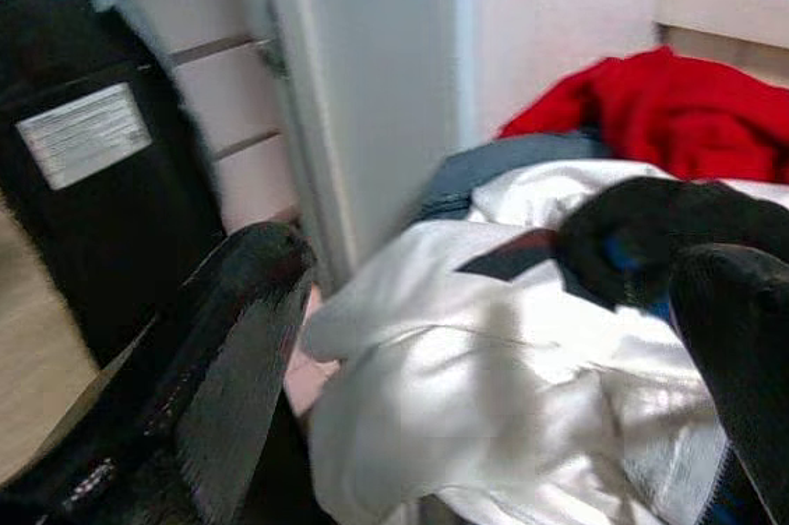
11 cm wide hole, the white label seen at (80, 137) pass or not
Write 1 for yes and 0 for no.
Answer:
1
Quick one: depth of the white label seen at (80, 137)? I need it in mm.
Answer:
366 mm
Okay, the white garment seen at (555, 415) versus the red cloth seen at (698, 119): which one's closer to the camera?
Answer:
the white garment
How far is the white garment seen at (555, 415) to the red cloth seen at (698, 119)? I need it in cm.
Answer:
16.2 cm
